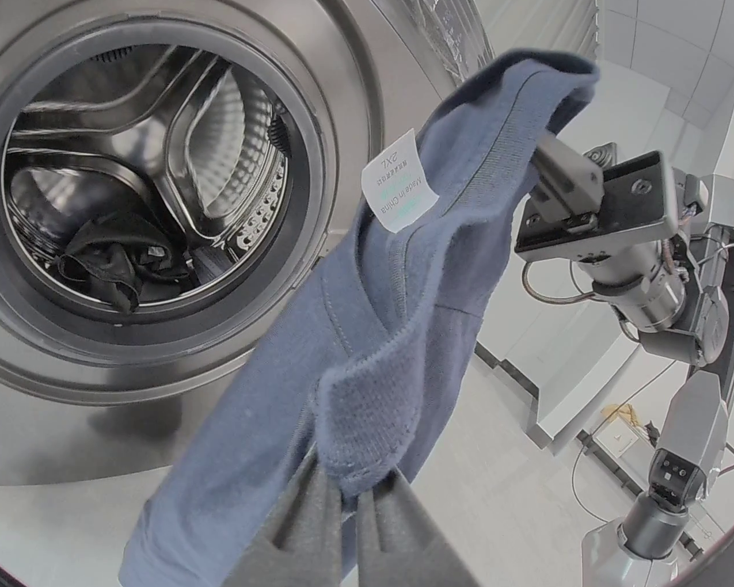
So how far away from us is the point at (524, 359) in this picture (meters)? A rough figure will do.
2.35 meters
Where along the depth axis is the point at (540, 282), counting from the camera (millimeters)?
2267 millimeters
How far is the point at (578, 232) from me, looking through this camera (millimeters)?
162 millimeters
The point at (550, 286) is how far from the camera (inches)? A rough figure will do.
88 inches
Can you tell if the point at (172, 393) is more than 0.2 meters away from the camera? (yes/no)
yes
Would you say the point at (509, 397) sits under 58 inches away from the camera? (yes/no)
no
